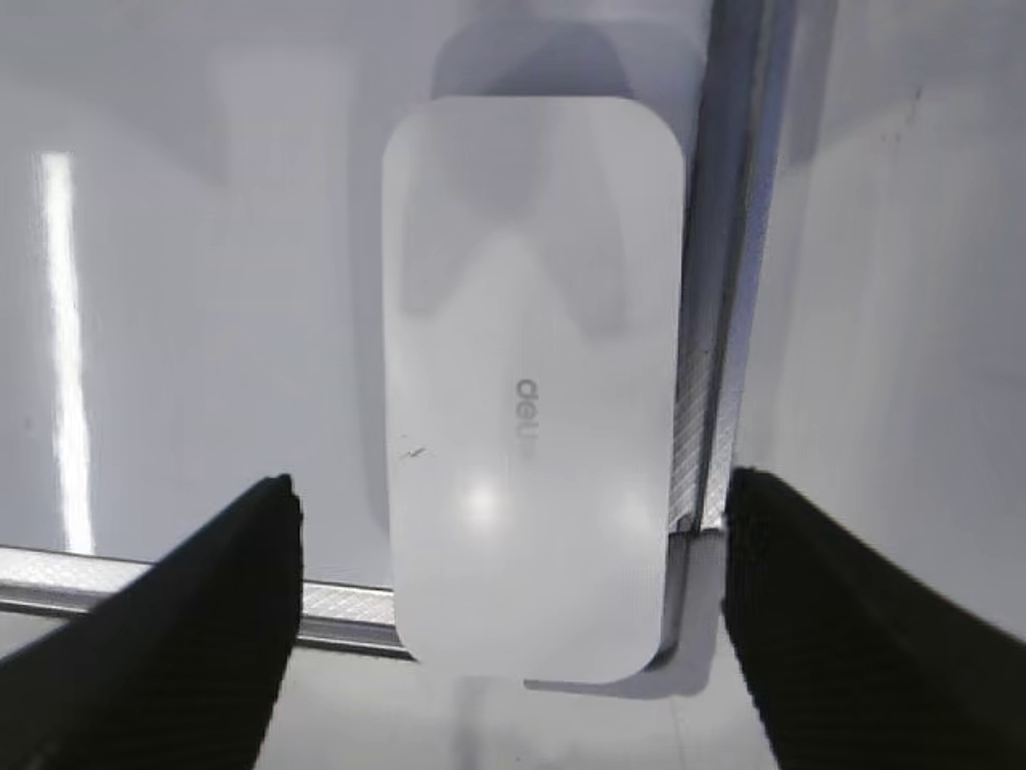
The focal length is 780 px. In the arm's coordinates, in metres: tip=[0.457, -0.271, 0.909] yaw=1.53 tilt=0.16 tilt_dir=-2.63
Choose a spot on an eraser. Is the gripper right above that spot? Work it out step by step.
Eraser: at (529, 385)
Spot straight below the gripper: (525, 396)
Offset right in the picture ≈ 0.001 m
Offset up in the picture ≈ 0.002 m
Picture right, in the arm's axes = (cos(yaw), sin(yaw)) = (cos(1.53), sin(1.53)) = (0.041, 0.999)
Picture up, in the arm's axes = (-sin(yaw), cos(yaw)) = (-0.999, 0.041)
Move = offset right × picture right + offset up × picture up = 0.001 × (0.041, 0.999) + 0.002 × (-0.999, 0.041) = (-0.002, 0.001) m
New position = tip + move = (0.457, -0.271) + (-0.002, 0.001) = (0.455, -0.270) m
Distance to move = √((-0.002)² + 0.001²) = 0.002 m
Lined up (within 0.02 m)? 0.002 < 0.02, so yes
